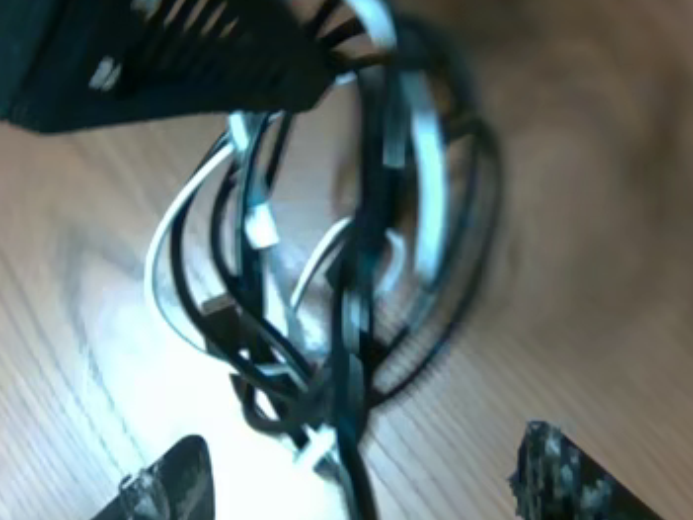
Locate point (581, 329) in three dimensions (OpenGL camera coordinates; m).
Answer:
(0.091, -0.027, -0.248)

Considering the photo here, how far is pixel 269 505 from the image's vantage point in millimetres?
284

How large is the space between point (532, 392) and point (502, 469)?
3.4 centimetres

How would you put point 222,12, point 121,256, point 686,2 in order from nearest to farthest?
1. point 222,12
2. point 686,2
3. point 121,256

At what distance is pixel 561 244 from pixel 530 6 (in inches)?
3.75

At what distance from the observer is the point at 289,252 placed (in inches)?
11.12

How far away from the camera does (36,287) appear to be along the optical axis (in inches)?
12.66

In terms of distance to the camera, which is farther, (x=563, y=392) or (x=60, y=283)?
(x=60, y=283)

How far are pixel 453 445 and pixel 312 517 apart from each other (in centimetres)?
7.1

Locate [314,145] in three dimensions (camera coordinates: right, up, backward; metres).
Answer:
(-0.014, 0.050, -0.280)

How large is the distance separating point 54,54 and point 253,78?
5.1 centimetres

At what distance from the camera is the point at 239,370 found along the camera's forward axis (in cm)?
27.0

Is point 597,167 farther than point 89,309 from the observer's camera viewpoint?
No

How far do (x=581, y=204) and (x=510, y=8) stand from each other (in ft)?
0.275

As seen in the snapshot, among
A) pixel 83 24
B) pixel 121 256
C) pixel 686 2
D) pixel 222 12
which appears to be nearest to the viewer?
pixel 83 24

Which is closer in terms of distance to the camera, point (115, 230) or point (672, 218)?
point (672, 218)

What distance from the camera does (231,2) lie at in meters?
0.138

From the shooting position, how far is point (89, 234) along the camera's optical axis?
12.31 inches

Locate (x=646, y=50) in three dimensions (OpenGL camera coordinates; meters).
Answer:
(0.114, 0.080, -0.242)

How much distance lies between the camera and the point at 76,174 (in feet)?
1.034

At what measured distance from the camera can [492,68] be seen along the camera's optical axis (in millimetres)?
259

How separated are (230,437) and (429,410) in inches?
3.65

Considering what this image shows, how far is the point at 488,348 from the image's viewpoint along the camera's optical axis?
258 millimetres
